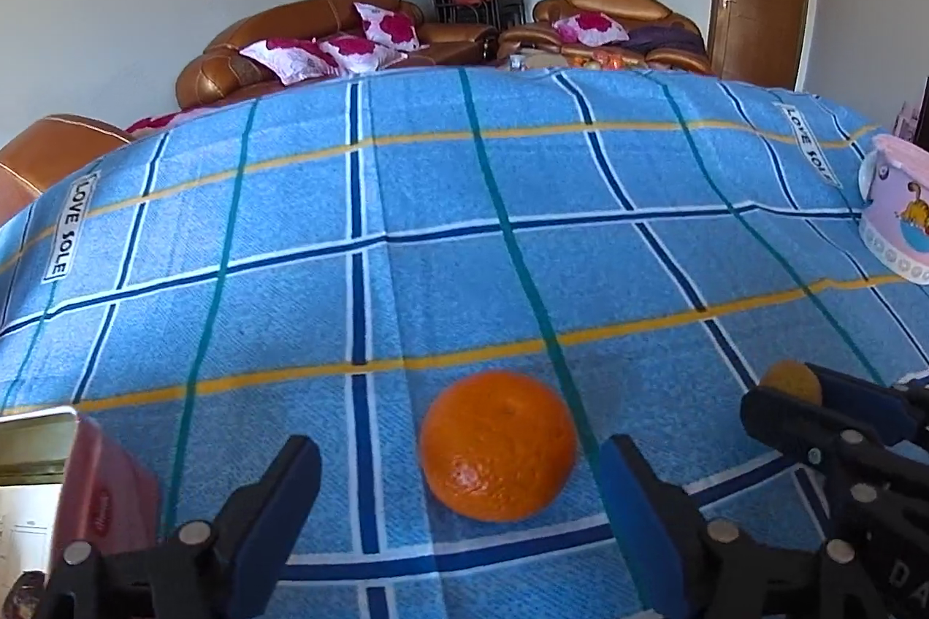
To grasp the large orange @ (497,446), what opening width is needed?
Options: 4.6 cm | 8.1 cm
4.6 cm
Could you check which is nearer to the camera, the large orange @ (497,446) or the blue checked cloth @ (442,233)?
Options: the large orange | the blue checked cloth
the large orange
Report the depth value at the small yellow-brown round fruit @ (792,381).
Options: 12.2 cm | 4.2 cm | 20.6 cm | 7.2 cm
12.2 cm
